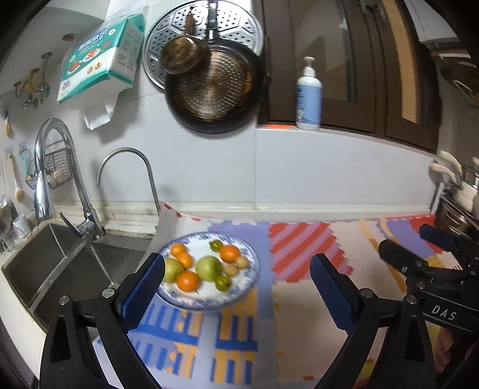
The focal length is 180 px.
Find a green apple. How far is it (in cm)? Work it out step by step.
Location: (208, 268)
Opposite edges: (200, 258), (217, 277)
Apparent size = √((217 − 200)² + (277 − 258)²) = 25 px
Actual size ≈ 4.4 cm
Distance = focal length × actual size / apparent size = 180 × 4.4 / 25 = 31.7 cm
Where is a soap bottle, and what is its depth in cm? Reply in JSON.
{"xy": [308, 95], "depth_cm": 34.7}
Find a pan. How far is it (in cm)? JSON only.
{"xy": [220, 99], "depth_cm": 32.7}
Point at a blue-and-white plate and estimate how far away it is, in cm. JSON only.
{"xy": [208, 299], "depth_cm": 27.9}
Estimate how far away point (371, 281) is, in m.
0.278
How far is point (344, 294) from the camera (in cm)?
6.5
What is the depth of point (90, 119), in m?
0.336
